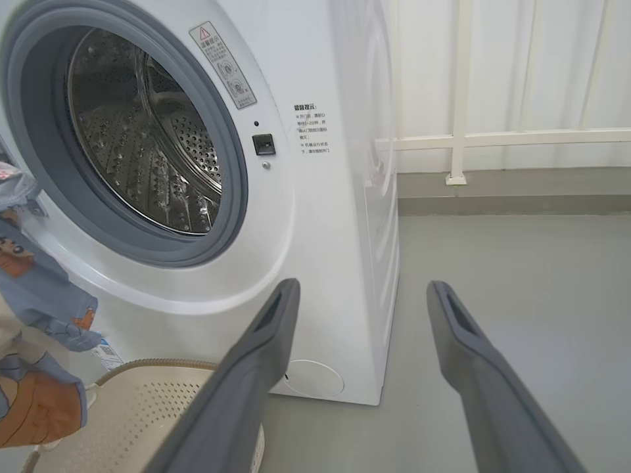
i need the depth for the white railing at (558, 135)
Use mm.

916 millimetres

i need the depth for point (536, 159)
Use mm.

1037 millimetres

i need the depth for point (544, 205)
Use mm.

938 millimetres

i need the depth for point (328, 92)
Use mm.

284 millimetres

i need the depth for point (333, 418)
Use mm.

546 millimetres

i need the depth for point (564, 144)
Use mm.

981 millimetres

